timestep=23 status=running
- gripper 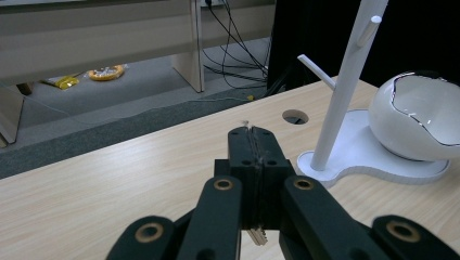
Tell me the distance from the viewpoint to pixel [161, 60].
231.6 centimetres

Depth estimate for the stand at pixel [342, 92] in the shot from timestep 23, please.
25.1 centimetres

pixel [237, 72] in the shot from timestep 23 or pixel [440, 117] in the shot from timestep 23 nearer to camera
pixel [440, 117] in the shot from timestep 23

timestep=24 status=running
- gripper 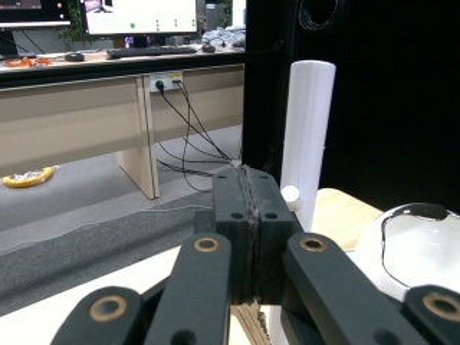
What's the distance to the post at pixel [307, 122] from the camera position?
15.2 centimetres

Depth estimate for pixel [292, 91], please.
15.1 centimetres

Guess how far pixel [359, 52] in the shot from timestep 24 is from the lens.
99.6 centimetres

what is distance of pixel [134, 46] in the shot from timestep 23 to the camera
139.1 centimetres

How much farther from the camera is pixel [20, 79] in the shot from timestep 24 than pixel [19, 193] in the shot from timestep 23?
47.2 centimetres

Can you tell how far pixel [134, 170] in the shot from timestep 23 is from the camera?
34.1 centimetres

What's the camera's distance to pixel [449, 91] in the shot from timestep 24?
82.1 centimetres

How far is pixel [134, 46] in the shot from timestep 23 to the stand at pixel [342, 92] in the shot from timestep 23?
141.0 centimetres

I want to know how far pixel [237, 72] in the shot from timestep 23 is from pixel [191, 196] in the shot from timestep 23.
188.5 centimetres

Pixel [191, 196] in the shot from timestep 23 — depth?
30.8 centimetres

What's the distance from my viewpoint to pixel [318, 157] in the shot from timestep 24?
16.1 centimetres

